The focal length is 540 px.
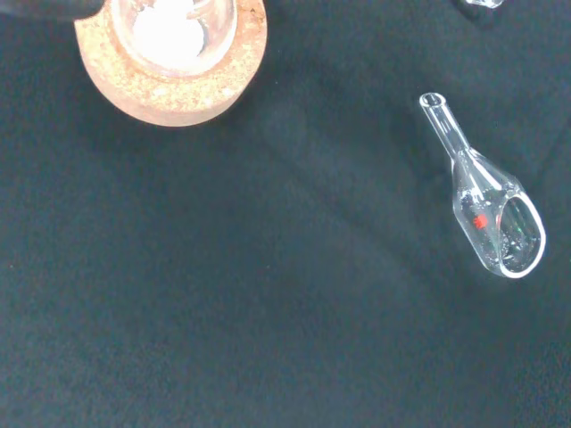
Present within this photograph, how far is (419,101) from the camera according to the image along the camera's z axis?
292 millimetres

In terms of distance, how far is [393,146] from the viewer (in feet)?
0.94

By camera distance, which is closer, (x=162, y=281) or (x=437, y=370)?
(x=162, y=281)

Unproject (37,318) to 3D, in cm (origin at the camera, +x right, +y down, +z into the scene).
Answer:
(-10.5, 4.4, 23.1)

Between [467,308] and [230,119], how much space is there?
0.16 metres

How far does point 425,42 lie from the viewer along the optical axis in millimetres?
296

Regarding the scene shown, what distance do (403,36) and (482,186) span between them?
91 millimetres

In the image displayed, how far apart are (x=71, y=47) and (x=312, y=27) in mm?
115

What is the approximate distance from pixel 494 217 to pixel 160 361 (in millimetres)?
177

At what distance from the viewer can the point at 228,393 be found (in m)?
0.25

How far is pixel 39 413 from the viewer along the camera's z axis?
0.748 feet

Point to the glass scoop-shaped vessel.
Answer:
(486, 209)

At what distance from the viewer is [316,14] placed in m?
0.28

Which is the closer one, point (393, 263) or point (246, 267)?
point (246, 267)

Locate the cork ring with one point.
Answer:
(174,76)

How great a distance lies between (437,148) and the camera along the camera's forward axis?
0.964 ft

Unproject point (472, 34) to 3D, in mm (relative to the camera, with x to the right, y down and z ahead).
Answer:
(102, -101, 306)

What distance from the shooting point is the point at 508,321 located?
0.982ft

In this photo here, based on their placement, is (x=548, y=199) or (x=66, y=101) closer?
(x=66, y=101)
